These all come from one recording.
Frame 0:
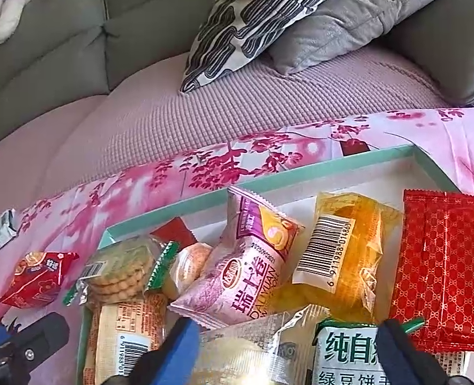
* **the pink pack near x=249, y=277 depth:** 0.17 m
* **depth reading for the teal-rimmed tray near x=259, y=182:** 0.25 m
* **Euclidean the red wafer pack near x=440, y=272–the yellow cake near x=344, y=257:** 0.06 m
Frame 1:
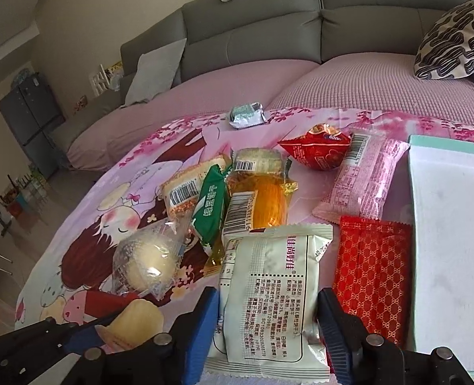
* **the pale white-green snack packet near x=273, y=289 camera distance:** 0.11 m
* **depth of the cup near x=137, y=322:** 0.13 m
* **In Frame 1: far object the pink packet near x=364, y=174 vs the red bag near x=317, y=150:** the red bag
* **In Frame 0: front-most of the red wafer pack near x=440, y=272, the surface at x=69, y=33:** the red wafer pack near x=440, y=272
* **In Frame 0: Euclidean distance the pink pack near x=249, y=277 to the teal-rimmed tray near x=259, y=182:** 0.10 m
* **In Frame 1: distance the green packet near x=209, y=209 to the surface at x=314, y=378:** 0.15 m
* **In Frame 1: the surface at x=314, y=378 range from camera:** 0.09 m
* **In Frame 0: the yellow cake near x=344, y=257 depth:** 0.16 m
